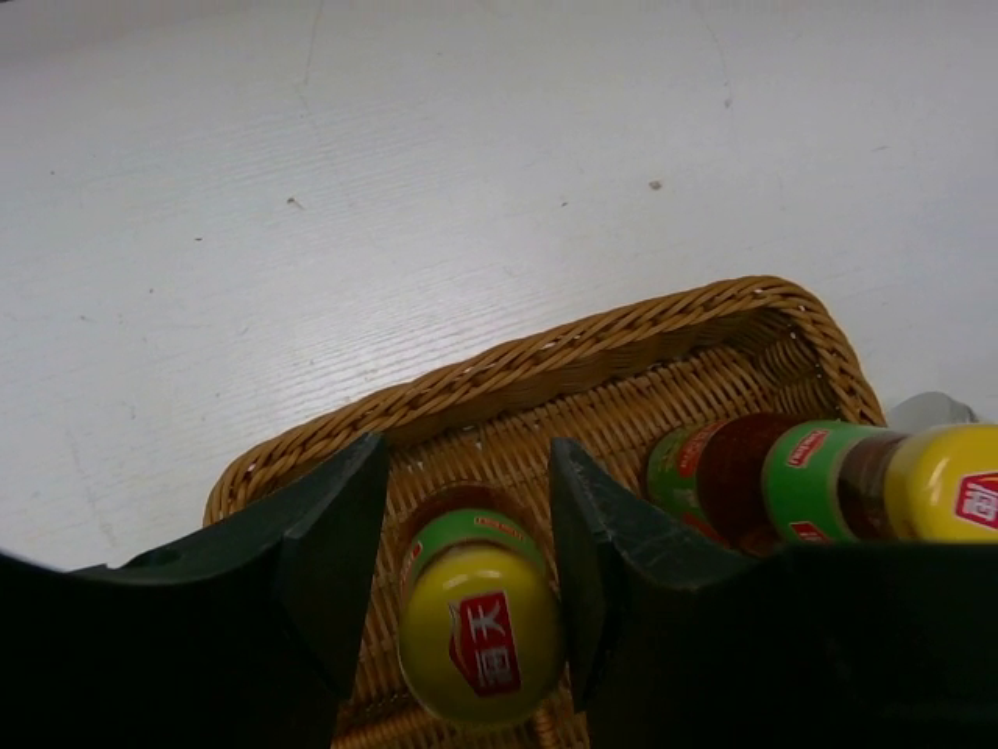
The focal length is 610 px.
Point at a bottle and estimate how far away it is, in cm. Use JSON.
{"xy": [479, 623], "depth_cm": 11.3}
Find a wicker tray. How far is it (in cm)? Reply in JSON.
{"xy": [722, 350], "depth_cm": 32.5}
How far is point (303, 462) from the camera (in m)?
0.257
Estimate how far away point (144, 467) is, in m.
0.307
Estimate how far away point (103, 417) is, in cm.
31.1
